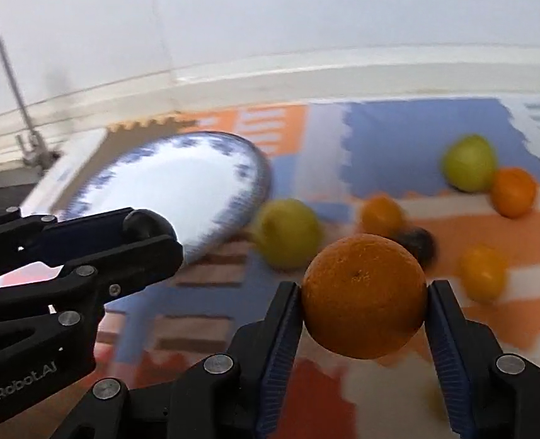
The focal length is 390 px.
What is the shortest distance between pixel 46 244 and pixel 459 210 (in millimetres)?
280

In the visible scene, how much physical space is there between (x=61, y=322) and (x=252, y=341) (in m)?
0.061

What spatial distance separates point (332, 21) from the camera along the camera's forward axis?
16.52 inches

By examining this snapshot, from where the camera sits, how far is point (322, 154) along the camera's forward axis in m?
0.374

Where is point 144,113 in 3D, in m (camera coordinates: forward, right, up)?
(0.530, -0.187, 0.146)

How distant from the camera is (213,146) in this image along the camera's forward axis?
1.350ft

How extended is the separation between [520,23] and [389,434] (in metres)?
0.475

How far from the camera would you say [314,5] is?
40.9cm

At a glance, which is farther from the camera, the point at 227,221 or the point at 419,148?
the point at 419,148

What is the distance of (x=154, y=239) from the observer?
16.4 cm

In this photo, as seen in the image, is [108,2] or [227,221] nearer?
[227,221]

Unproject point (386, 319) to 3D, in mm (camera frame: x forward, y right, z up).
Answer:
(102, 31, -28)

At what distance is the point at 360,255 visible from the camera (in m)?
0.110

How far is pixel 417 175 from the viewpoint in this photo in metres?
0.322

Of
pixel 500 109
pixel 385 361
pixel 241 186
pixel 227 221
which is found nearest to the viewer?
pixel 385 361

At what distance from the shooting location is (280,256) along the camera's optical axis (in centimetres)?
25.4

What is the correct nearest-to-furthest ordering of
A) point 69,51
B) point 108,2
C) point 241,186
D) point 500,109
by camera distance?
point 241,186, point 500,109, point 108,2, point 69,51

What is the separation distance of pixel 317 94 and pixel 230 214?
0.766 ft

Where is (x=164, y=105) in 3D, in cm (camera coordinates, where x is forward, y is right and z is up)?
(51.9, -15.5, 15.4)

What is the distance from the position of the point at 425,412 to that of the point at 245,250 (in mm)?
173

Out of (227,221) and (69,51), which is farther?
(69,51)

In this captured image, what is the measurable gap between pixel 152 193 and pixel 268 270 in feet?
0.547

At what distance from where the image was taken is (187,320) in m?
0.257
